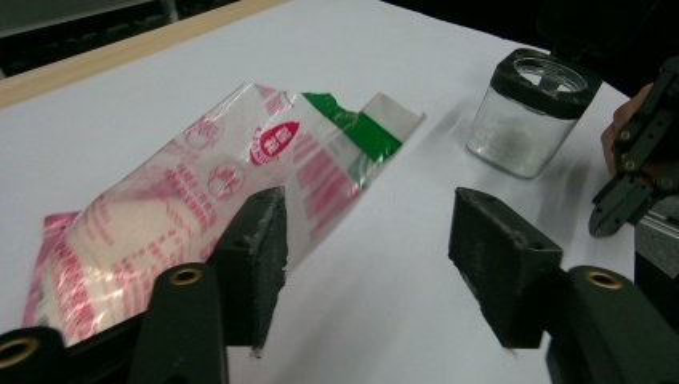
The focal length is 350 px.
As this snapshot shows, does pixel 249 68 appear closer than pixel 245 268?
No

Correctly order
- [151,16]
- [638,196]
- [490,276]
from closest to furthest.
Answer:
[490,276] → [638,196] → [151,16]

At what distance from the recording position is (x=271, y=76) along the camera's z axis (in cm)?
39.3

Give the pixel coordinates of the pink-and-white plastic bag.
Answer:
(199, 199)

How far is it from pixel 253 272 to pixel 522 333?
0.059 meters

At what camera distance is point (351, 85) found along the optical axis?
39.5cm

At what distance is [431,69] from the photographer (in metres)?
0.440

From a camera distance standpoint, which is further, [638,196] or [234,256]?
[638,196]

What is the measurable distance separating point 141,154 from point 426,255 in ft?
0.801

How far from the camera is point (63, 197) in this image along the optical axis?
0.253 metres

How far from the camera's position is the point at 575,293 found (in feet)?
0.206

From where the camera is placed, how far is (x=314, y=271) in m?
0.229

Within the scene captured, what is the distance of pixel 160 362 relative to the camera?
48 millimetres

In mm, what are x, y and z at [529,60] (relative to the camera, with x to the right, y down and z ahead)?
(162, -113, 295)

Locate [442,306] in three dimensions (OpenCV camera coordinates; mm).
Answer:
(66, 73, 220)

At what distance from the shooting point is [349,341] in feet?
0.658

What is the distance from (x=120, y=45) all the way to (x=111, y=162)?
26.1cm
